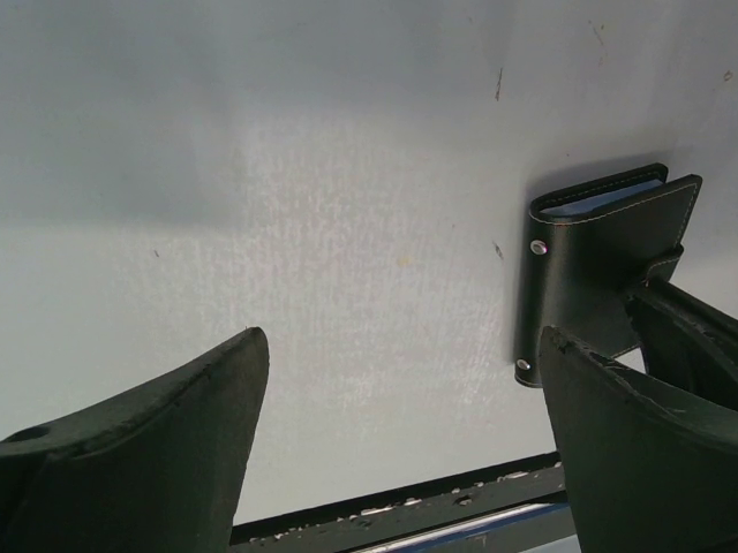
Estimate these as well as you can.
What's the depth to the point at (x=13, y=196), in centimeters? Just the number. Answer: 14.6
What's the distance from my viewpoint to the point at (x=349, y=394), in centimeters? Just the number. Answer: 23.6
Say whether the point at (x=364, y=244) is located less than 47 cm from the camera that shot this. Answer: Yes.
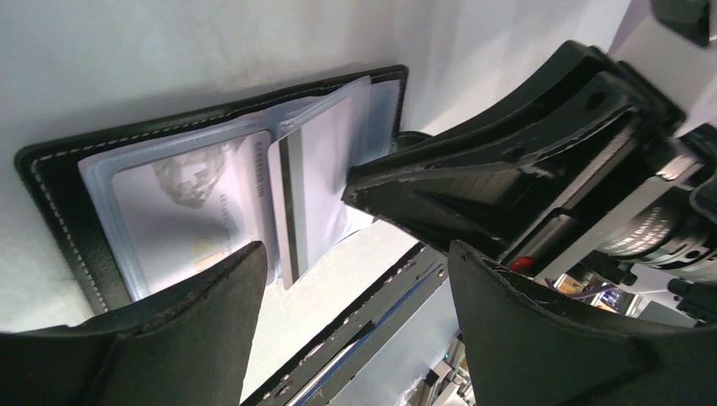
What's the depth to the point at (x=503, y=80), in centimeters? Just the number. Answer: 29.3
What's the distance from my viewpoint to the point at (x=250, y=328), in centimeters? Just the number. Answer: 12.4
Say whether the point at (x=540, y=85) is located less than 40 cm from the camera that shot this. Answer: Yes.
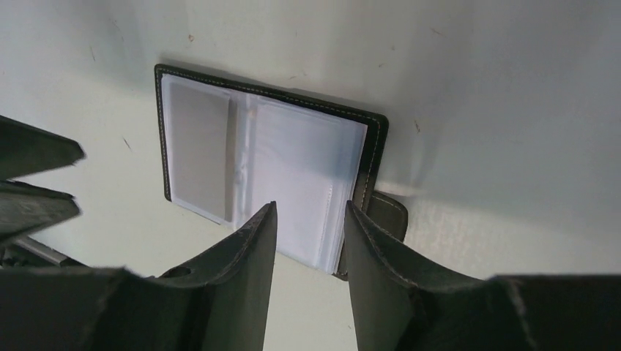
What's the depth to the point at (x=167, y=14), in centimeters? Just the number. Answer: 19.4
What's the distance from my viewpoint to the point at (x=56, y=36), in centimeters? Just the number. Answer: 25.1
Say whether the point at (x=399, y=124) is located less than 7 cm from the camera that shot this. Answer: No.
